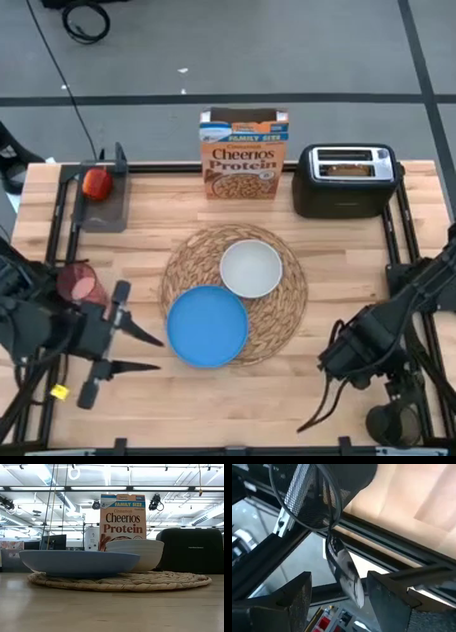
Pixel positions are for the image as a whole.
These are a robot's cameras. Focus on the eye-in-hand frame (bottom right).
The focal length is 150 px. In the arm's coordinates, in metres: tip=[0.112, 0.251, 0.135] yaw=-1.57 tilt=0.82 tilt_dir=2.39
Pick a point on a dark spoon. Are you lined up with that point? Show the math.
Dark spoon: at (342, 572)
Spot straight below the gripper: (408, 485)
Error right in the image: about -0.003 m
Error up in the image: about -0.013 m
Image right, in the arm's axes = (cos(yaw), sin(yaw)) = (cos(-1.57), sin(-1.57)) = (0.001, -1.000)
Image up, in the arm's axes = (-sin(yaw), cos(yaw)) = (1.000, 0.001)
Move = error right * image right + error up * image up = -0.003 * (0.001, -1.000) + (-0.013) * (1.000, 0.001) = (-0.013, 0.003) m
Target = tip + move = (0.112, 0.251) + (-0.013, 0.003) = (0.099, 0.254) m
Distance to move = sqrt((-0.013)^2 + 0.003^2) = 0.013 m
Lined up (within 0.02 m)? 0.013 < 0.02, so yes
